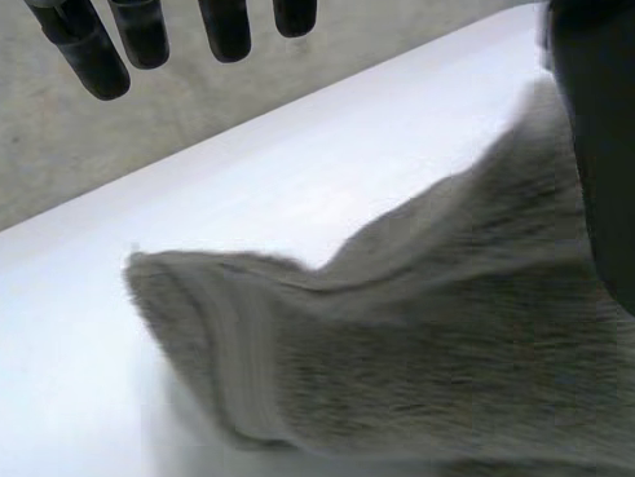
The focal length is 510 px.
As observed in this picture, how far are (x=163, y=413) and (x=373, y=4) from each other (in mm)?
715

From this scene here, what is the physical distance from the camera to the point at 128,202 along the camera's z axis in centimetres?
61.0

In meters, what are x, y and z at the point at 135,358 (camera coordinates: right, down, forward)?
(-0.126, 0.083, 0.349)

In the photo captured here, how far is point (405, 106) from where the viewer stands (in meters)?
0.612

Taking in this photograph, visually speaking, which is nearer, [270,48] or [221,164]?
[221,164]

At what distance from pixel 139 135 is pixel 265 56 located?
0.720 feet

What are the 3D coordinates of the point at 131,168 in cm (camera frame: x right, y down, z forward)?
(-26.4, -9.9, 70.9)

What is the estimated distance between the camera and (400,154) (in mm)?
495

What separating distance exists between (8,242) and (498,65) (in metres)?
0.651

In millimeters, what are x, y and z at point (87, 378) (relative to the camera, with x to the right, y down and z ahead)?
(-158, 96, 346)

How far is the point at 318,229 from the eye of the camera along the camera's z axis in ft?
1.365

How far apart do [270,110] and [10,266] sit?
41.9 centimetres

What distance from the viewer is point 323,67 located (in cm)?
79.6

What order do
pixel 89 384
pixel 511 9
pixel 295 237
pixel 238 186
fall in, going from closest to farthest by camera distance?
pixel 89 384 → pixel 295 237 → pixel 238 186 → pixel 511 9

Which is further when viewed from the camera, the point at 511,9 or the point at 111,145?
the point at 511,9

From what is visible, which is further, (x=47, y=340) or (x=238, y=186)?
(x=238, y=186)

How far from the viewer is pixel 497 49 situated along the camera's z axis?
70.3 centimetres

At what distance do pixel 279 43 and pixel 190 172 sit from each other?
10.22 inches

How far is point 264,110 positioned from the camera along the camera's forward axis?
774 millimetres

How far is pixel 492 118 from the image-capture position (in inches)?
19.88

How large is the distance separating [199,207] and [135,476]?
314 mm

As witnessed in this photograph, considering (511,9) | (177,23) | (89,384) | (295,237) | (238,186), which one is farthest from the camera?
(511,9)

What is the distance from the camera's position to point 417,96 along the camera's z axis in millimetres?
633
